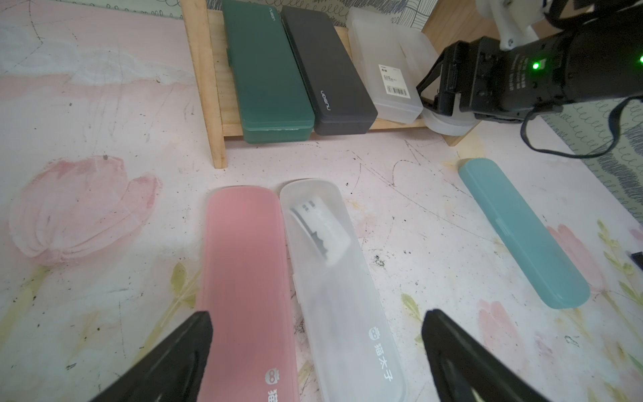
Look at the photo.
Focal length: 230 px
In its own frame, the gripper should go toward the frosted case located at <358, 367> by 37 mm right and 134 mm down.
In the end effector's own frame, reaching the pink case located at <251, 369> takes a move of 51 mm left, 102 mm down and 36 mm forward.
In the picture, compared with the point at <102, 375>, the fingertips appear higher.
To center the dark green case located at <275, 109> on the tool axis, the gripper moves 39 mm left and 60 mm up.
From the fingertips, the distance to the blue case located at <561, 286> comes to 366 mm.
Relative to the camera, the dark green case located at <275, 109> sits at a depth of 210 mm.
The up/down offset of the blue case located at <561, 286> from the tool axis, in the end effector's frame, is 137 mm down.
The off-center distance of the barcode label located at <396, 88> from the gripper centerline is 97 mm right.
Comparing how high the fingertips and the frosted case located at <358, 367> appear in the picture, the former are higher.
